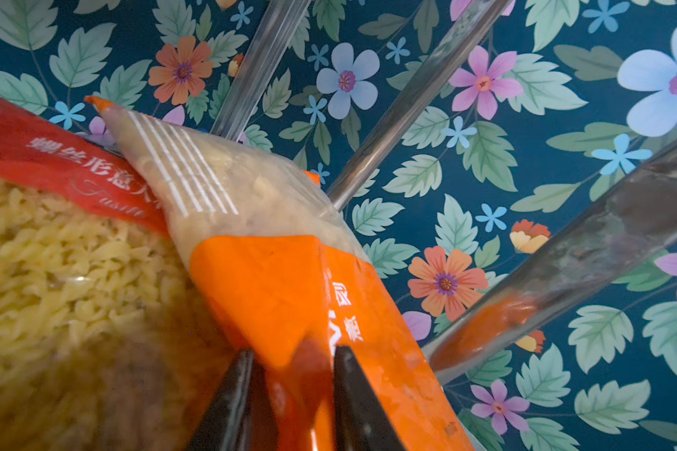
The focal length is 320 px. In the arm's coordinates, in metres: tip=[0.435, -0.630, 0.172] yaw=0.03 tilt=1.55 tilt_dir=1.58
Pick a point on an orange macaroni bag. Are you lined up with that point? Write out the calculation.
Orange macaroni bag: at (284, 276)
Where the gripper would land if lowered vertically: (294, 366)
Gap right in the image ≈ -0.007 m
Gap up in the image ≈ 0.025 m
Image right, in the arm's axes = (cos(yaw), sin(yaw)) = (cos(0.03), sin(0.03)) = (1.000, 0.030)
Image up, in the arm's axes = (-sin(yaw), cos(yaw)) = (-0.030, 1.000)
Move = gap right · image right + gap up · image up = -0.007 · (1.000, 0.030) + 0.025 · (-0.030, 1.000) = (-0.008, 0.025) m
New position = tip + move = (0.435, -0.630) + (-0.008, 0.025) = (0.427, -0.605) m
Length of the move = √((-0.008)² + 0.025²) = 0.026 m
Lined up (within 0.02 m)? 0.026 ≥ 0.02, so no
